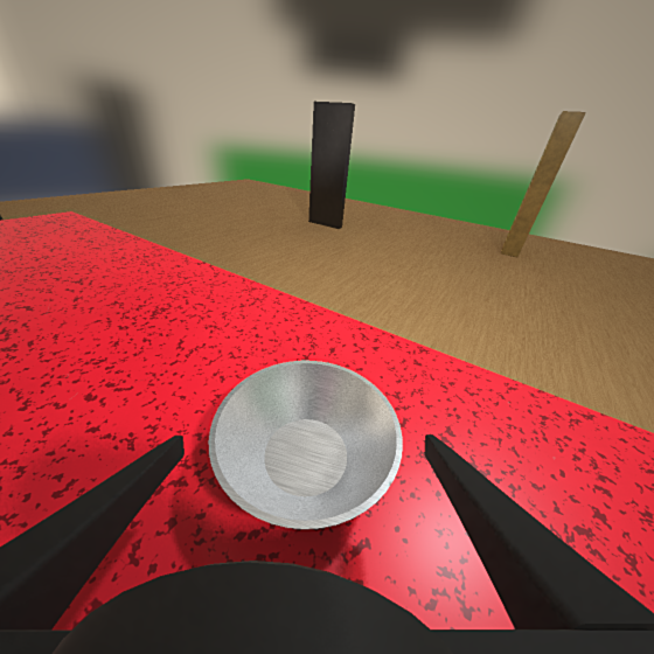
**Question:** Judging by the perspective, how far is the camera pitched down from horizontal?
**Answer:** 34°

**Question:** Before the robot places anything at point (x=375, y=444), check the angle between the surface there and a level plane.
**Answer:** 52°

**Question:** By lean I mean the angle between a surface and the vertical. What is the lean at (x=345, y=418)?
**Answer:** 40°

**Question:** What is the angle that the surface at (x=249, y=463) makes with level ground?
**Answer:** 51°

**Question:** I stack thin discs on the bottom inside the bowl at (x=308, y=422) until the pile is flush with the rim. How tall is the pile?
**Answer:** 2.7 cm

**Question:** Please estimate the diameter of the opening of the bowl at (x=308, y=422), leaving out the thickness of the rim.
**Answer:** 8.8 cm

